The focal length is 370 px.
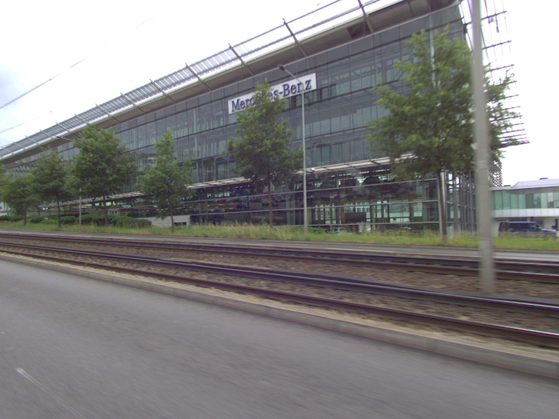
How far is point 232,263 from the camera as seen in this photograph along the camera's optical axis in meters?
10.9

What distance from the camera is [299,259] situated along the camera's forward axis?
1074 centimetres

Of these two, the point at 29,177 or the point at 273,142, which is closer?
the point at 273,142

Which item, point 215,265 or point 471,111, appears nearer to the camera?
point 471,111

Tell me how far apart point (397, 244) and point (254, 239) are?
10.6 metres

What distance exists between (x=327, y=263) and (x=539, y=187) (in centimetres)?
2498

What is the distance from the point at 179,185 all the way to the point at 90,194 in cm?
1215

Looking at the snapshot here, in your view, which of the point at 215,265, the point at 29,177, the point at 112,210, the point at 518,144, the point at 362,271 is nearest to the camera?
the point at 362,271

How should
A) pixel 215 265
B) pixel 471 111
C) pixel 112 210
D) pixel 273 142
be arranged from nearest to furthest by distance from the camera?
pixel 471 111
pixel 215 265
pixel 273 142
pixel 112 210

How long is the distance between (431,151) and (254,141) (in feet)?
38.3

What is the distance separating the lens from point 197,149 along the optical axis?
51.8 m

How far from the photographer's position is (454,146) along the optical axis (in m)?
19.0

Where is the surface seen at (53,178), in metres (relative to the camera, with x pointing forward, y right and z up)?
(45.98, -29.51, 3.94)

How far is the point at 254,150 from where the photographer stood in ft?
85.8

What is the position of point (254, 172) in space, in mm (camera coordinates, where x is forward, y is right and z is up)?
(26144, -1780, 2543)

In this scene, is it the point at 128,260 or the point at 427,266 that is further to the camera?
the point at 128,260

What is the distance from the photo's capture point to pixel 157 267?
35.8 feet

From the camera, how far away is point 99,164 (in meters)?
43.2

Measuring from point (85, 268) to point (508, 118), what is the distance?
21.0m

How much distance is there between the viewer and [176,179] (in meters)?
33.8

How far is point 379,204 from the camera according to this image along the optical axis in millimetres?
36458

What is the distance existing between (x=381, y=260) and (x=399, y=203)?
85.1ft

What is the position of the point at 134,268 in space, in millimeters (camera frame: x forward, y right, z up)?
(11033, -4476, -1782)
